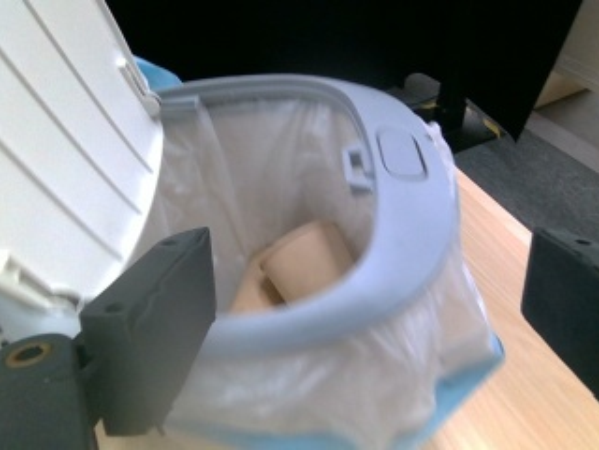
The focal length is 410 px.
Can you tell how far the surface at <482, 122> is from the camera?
It's about 170.3 cm away.
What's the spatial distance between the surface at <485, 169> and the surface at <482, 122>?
Roughly 32.3 cm.
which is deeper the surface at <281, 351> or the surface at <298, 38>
The surface at <298, 38> is further.
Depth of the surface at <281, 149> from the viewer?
Depth: 30.0 cm.
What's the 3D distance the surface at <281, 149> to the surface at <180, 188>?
About 8.0 cm apart.
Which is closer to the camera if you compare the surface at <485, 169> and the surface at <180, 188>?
Closer: the surface at <180, 188>
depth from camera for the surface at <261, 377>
15.4 cm, roughly.
